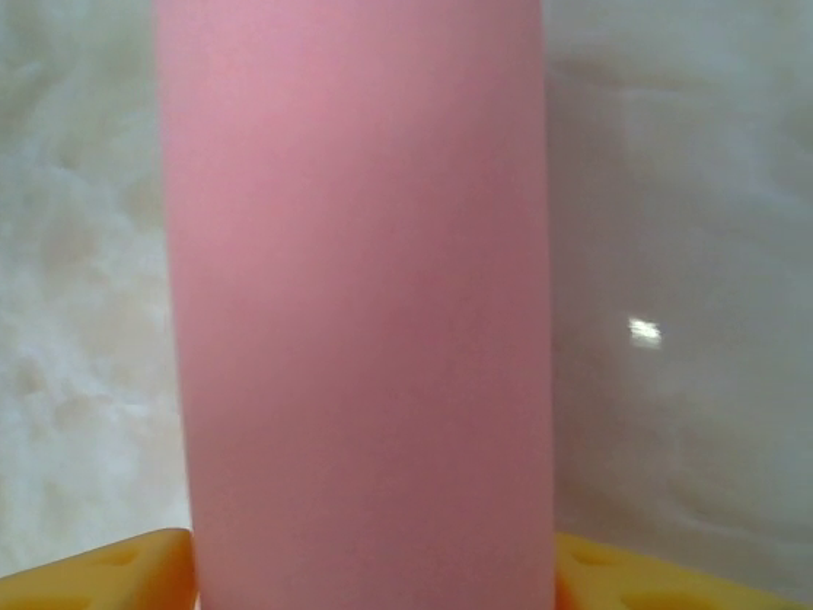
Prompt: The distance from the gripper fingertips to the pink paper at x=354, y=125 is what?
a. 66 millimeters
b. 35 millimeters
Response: a

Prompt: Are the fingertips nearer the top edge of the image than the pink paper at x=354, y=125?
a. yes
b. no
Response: b

